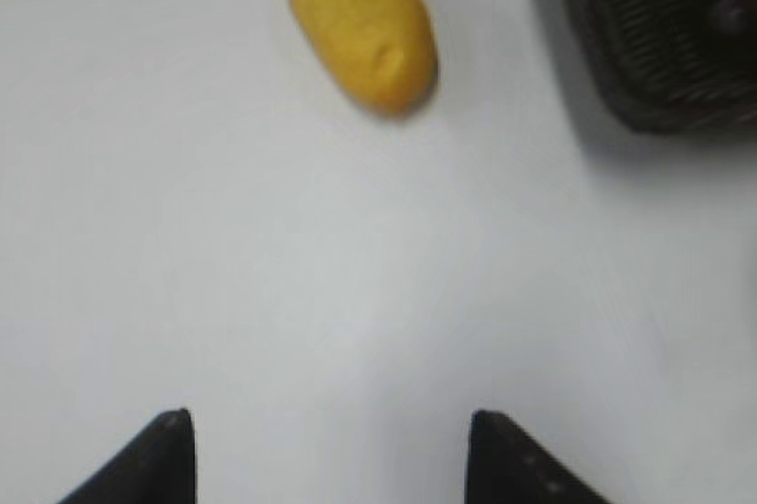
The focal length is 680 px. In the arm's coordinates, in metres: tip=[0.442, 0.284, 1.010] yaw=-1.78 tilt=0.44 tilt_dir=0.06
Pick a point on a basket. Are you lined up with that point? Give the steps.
Basket: pixel (645, 64)
Going straight down, the gripper lands at: (377, 361)
Error right in the picture: about 0.119 m
Error up in the picture: about 0.137 m
Picture right, in the arm's axes = (cos(yaw), sin(yaw)) = (cos(-1.78), sin(-1.78)) = (-0.208, -0.978)
Picture up, in the arm's axes = (-sin(yaw), cos(yaw)) = (0.978, -0.208)
Move = error right * picture right + error up * picture up = 0.119 * (-0.208, -0.978) + 0.137 * (0.978, -0.208) = (0.109, -0.145) m
Goal = tip + move = (0.442, 0.284) + (0.109, -0.145) = (0.551, 0.139) m
Length of the move = sqrt(0.109^2 + (-0.145)^2) = 0.181 m
Lined up (within 0.02 m)? 0.181 >= 0.02, so no
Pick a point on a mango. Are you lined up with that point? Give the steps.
Mango: pixel (363, 36)
Going straight down, the gripper lands at: (377, 361)
Error right in the picture: about -0.007 m
Error up in the picture: about 0.161 m
Picture right, in the arm's axes = (cos(yaw), sin(yaw)) = (cos(-1.78), sin(-1.78)) = (-0.208, -0.978)
Picture up, in the arm's axes = (-sin(yaw), cos(yaw)) = (0.978, -0.208)
Move = error right * picture right + error up * picture up = -0.007 * (-0.208, -0.978) + 0.161 * (0.978, -0.208) = (0.159, -0.027) m
Goal = tip + move = (0.442, 0.284) + (0.159, -0.027) = (0.601, 0.257) m
Length of the move = sqrt(0.159^2 + (-0.027)^2) = 0.161 m
Lined up (within 0.02 m)? 0.161 >= 0.02, so no
